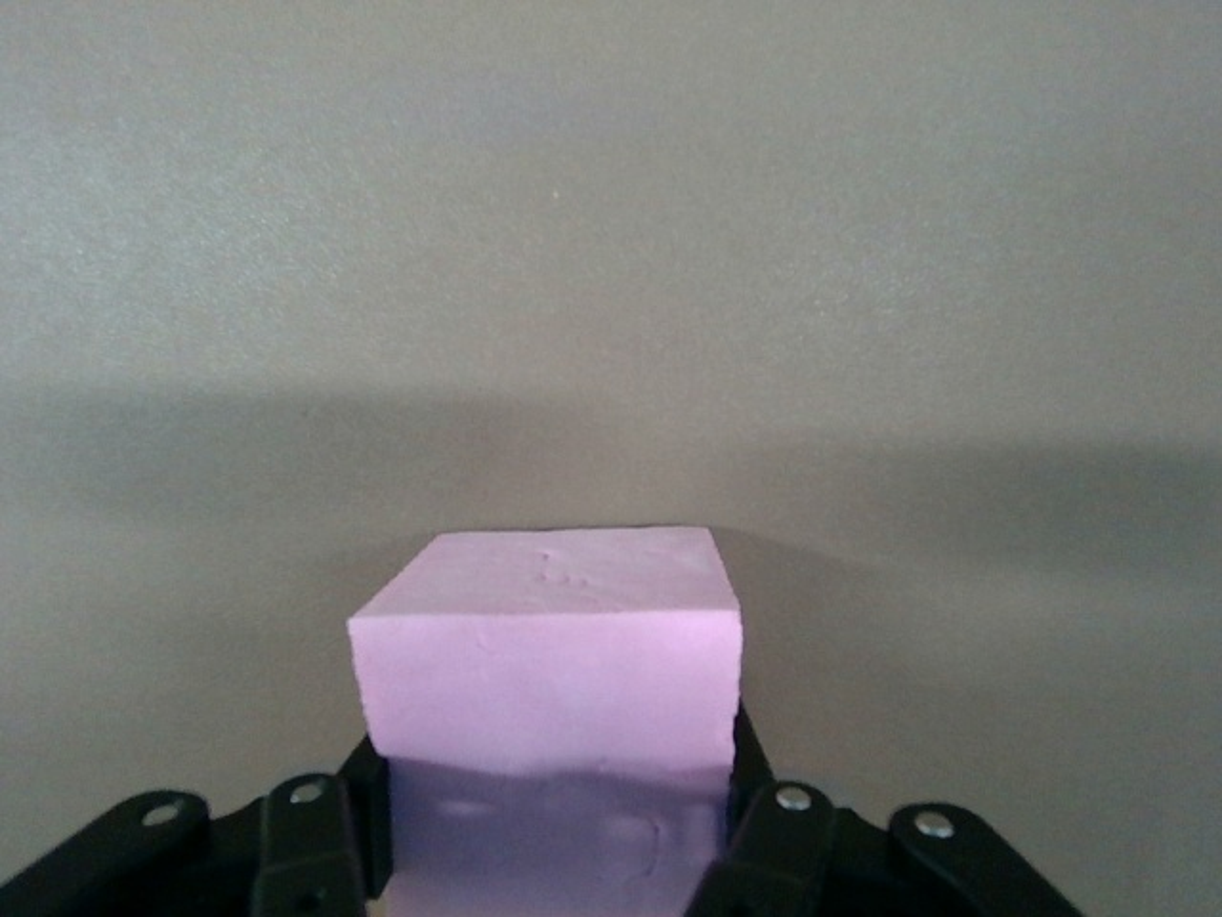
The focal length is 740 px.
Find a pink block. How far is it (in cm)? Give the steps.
Pixel: (548, 673)
Edge pixels: (369, 722), (732, 722)
Size in pixels = 732 − 369 = 363 px
Actual size ≈ 5.8 cm
Depth = focal length × actual size / size in pixels = 740 × 5.8 / 363 = 11.8 cm
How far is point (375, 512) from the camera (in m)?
0.176
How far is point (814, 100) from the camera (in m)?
0.161
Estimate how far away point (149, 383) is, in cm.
17.2
